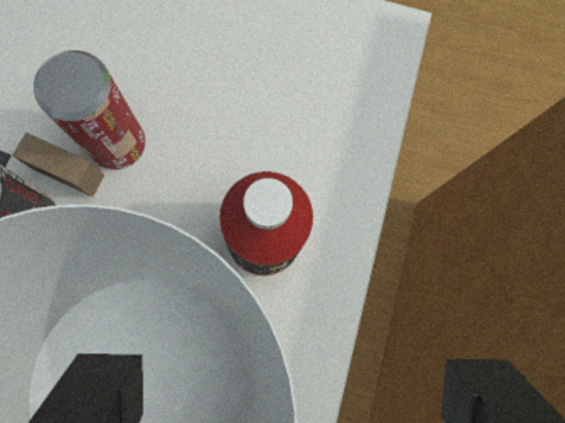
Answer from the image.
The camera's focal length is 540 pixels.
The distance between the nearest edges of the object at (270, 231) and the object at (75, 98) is 4.1 inches.
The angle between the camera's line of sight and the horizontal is 78 degrees.
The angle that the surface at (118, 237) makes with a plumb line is 8 degrees.
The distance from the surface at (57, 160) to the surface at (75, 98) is 3.9 inches.
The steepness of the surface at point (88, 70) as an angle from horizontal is 0 degrees.
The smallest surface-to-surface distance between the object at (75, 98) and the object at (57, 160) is 0.2 inches.
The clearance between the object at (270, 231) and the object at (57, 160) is 4.9 inches.
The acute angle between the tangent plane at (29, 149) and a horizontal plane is 0 degrees.
